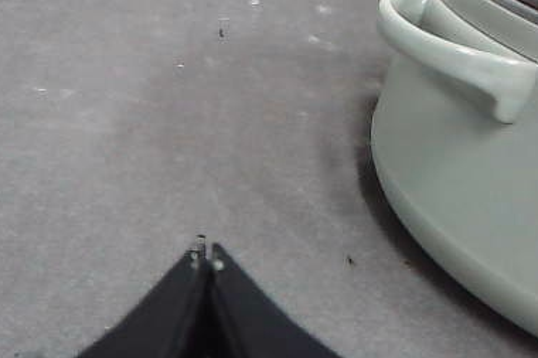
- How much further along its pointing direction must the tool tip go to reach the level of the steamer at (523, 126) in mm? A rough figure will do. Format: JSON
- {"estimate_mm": 106}
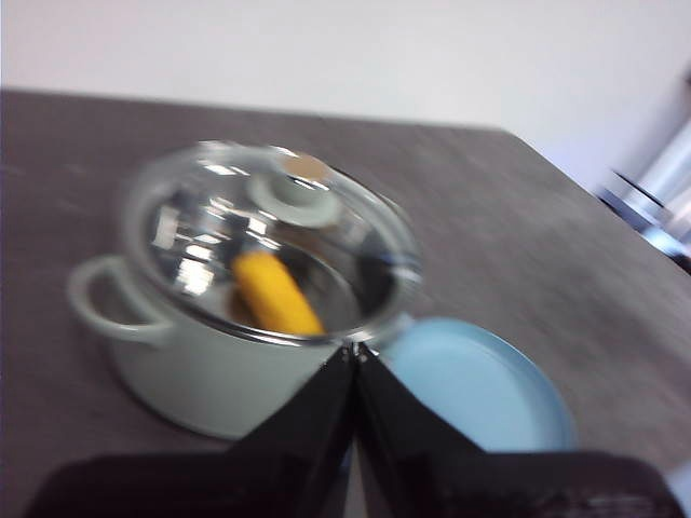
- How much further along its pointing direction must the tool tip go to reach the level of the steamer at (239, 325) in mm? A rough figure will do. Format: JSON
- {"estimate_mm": 150}
